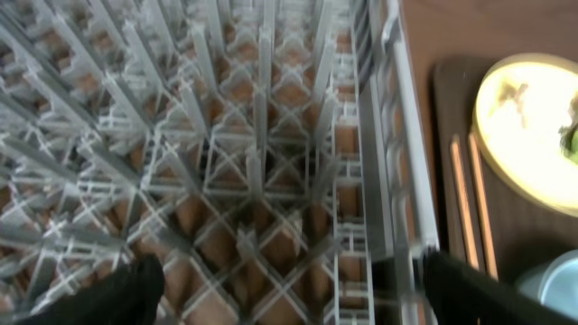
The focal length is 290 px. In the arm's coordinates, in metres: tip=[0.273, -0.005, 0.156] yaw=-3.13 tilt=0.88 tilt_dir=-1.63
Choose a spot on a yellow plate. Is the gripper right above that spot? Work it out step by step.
Yellow plate: at (520, 149)
Spot straight below the gripper: (270, 282)
Offset right in the picture ≈ 0.264 m
Offset up in the picture ≈ 0.136 m
Picture right, in the arm's axes = (cos(yaw), sin(yaw)) = (cos(-3.13), sin(-3.13)) = (-1.000, -0.012)
Picture up, in the arm's axes = (-sin(yaw), cos(yaw)) = (0.012, -1.000)
Move = offset right * picture right + offset up * picture up = 0.264 * (-1.000, -0.012) + 0.136 * (0.012, -1.000) = (-0.262, -0.139) m
Goal = tip + move = (0.273, -0.005) + (-0.262, -0.139) = (0.011, -0.144) m
Distance to move = sqrt((-0.262)^2 + (-0.139)^2) = 0.297 m
Lined up (within 0.02 m)? 0.297 >= 0.02, so no
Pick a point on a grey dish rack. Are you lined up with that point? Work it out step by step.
Grey dish rack: at (165, 93)
Spot straight below the gripper: (270, 282)
Offset right in the picture ≈ -0.113 m
Offset up in the picture ≈ 0.175 m
Picture right, in the arm's axes = (cos(yaw), sin(yaw)) = (cos(-3.13), sin(-3.13)) = (-1.000, -0.012)
Picture up, in the arm's axes = (-sin(yaw), cos(yaw)) = (0.012, -1.000)
Move = offset right * picture right + offset up * picture up = -0.113 * (-1.000, -0.012) + 0.175 * (0.012, -1.000) = (0.115, -0.174) m
Goal = tip + move = (0.273, -0.005) + (0.115, -0.174) = (0.388, -0.179) m
Distance to move = sqrt(0.115^2 + (-0.174)^2) = 0.209 m
Lined up (within 0.02 m)? 0.209 >= 0.02, so no
